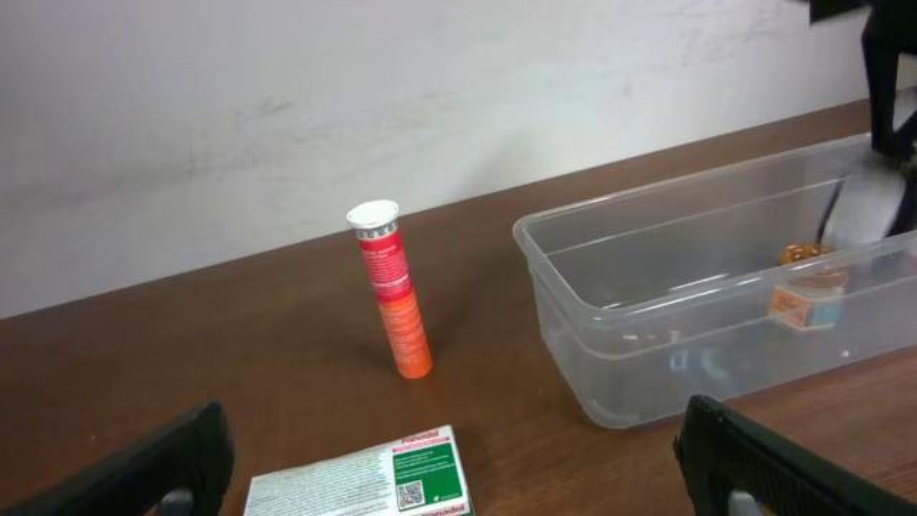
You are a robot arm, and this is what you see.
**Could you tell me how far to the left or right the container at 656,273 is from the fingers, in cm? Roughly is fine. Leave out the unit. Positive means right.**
16

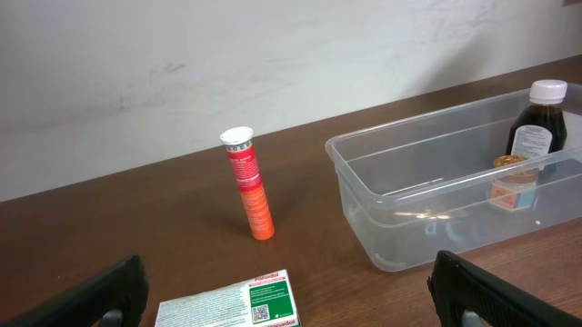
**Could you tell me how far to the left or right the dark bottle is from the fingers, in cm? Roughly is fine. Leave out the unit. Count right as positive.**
29

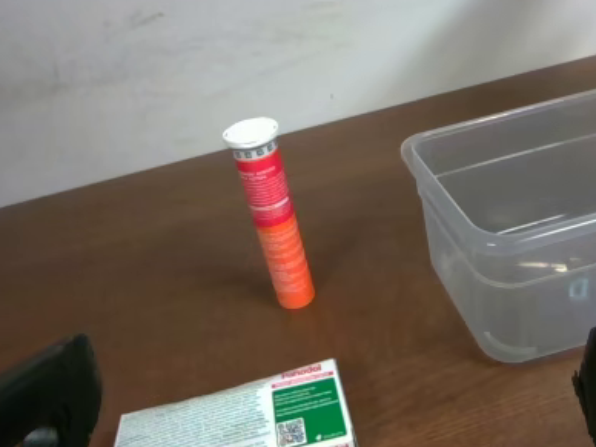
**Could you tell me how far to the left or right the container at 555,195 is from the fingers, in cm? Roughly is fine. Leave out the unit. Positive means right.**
16

